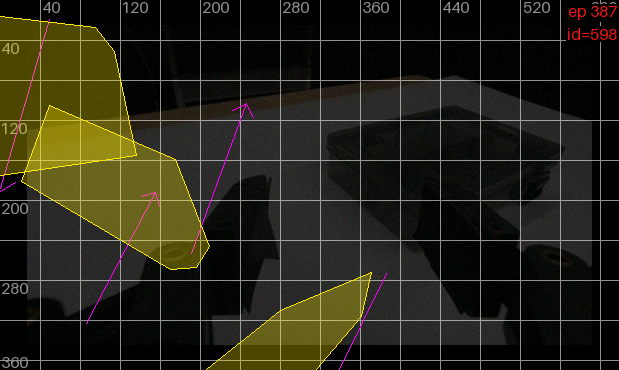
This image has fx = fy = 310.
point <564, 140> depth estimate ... 580 millimetres.
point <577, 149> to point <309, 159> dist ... 497 millimetres.
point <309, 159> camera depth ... 486 millimetres.
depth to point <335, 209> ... 388 millimetres.
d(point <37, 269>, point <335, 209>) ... 283 millimetres.
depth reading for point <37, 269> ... 212 millimetres.
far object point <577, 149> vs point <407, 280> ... Point <577, 149>.
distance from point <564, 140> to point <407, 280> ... 518 millimetres.
